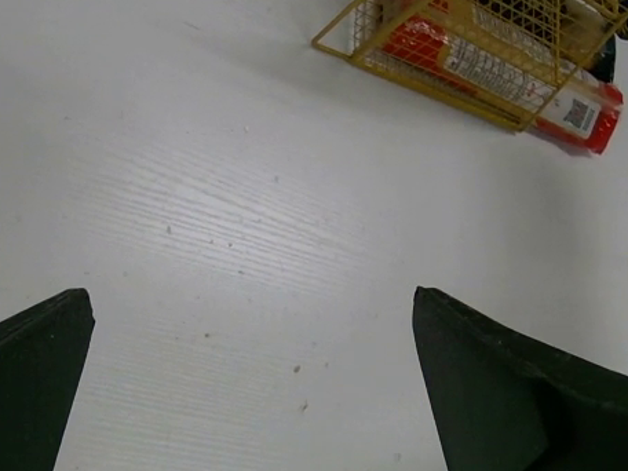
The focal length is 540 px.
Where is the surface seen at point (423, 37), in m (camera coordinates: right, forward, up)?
(0.088, 0.445, 0.160)

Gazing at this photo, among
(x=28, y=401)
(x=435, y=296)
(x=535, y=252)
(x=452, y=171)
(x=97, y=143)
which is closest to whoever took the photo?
(x=28, y=401)

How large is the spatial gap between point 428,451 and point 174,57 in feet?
1.152

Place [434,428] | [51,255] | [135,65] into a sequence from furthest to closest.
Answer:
[434,428]
[135,65]
[51,255]

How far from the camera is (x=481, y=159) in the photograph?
509 mm

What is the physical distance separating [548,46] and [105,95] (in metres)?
0.411

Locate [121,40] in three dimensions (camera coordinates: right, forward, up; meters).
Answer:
(-0.128, 0.350, 0.130)

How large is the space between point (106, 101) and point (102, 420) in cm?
19.9

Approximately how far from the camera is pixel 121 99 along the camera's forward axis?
344 mm

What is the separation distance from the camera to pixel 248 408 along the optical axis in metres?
0.355

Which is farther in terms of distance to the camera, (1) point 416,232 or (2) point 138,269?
(1) point 416,232

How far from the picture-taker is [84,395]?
30.4 cm

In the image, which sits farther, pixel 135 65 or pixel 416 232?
pixel 416 232

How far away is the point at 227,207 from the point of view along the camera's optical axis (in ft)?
1.217

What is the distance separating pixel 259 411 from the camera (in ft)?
1.177

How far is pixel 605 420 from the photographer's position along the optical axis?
6.6 centimetres

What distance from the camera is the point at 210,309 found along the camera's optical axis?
35.2cm

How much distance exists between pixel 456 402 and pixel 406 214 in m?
0.342

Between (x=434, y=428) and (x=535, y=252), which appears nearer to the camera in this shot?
(x=434, y=428)

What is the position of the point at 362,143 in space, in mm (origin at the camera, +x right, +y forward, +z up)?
(39, 441, 74)

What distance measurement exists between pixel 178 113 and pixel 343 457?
0.269m

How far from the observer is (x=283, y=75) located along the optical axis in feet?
1.352

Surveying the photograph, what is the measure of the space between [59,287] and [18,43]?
0.152 meters
